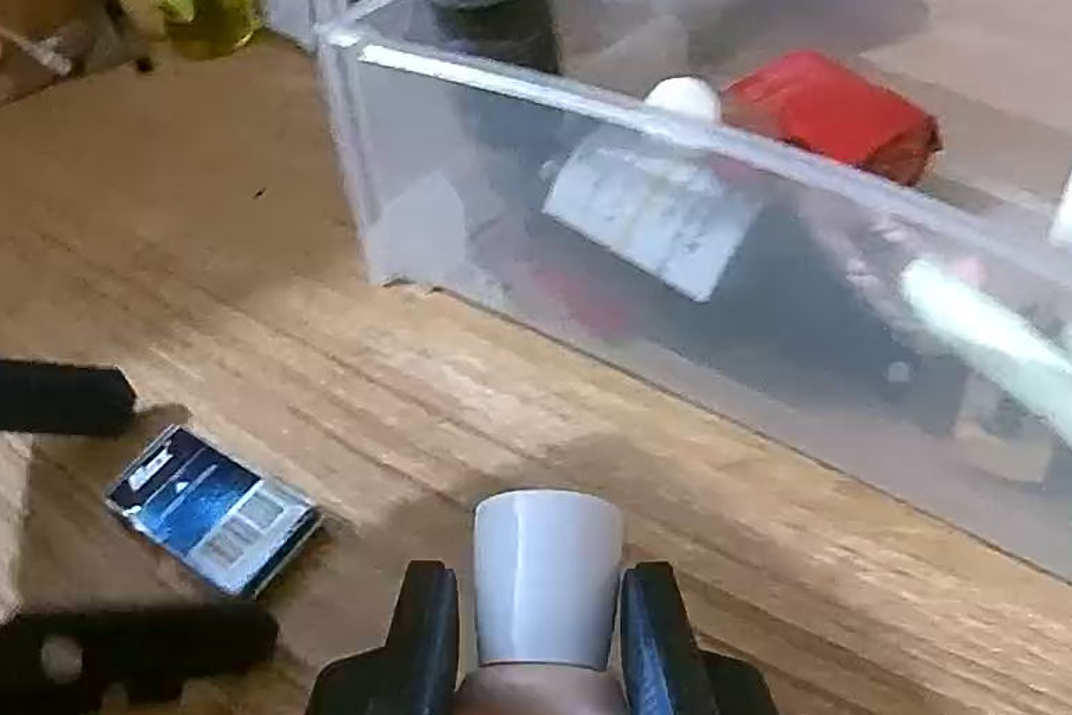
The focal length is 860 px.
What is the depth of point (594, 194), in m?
0.17
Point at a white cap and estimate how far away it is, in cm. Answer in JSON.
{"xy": [548, 551], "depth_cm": 11.7}
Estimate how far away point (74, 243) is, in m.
0.27
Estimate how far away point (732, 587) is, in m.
0.17
